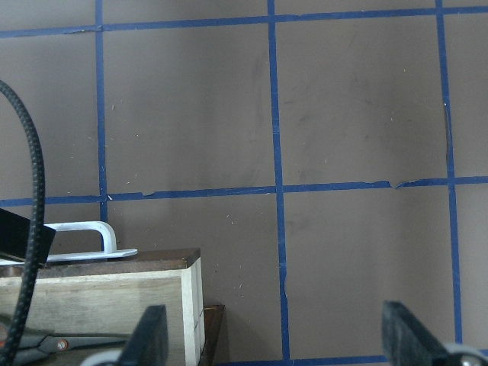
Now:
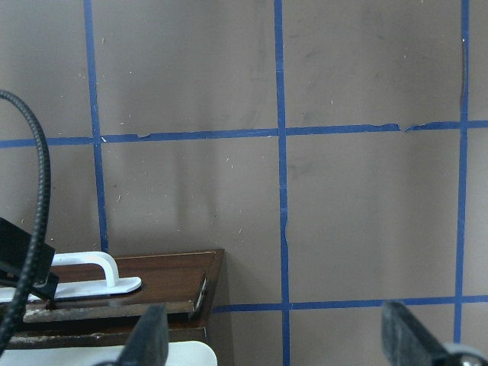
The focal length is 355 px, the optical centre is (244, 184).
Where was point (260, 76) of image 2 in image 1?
[258, 138]
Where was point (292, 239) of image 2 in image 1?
[291, 294]
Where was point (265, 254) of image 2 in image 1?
[265, 309]
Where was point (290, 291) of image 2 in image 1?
[291, 348]
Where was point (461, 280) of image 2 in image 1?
[461, 334]
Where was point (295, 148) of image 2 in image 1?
[292, 204]
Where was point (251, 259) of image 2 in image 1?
[251, 315]
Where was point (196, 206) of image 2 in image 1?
hidden
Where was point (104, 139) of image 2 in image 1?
[110, 198]
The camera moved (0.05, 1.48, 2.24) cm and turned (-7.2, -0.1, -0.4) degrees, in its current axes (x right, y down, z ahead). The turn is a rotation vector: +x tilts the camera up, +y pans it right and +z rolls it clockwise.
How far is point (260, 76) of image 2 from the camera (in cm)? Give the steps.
Match in image 1: (258, 138)
Lens distortion: small
Without the rotation = (258, 138) rotated by (7.2, 0.1, 0.4) degrees = (259, 92)
Parallax in y = 92 − 76 = 16 px
Pixels from centre = 92 − 184 = -92 px
Depth = (focal length × move down − pixels from centre × move ahead) ÷ parallax = (355 × 1.48 − (-92) × 2.24) ÷ 16 = (525.4 − (-206.08)) ÷ 16 = 731.48 ÷ 16 = 45.7 cm
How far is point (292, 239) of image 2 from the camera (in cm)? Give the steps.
Match in image 1: (291, 294)
Lens distortion: small
Without the rotation = (291, 294) rotated by (7.2, 0.1, 0.4) degrees = (290, 247)
Parallax in y = 247 − 239 = 8 px, too small to triangulate
Estimated depth ≈ 47.8 cm
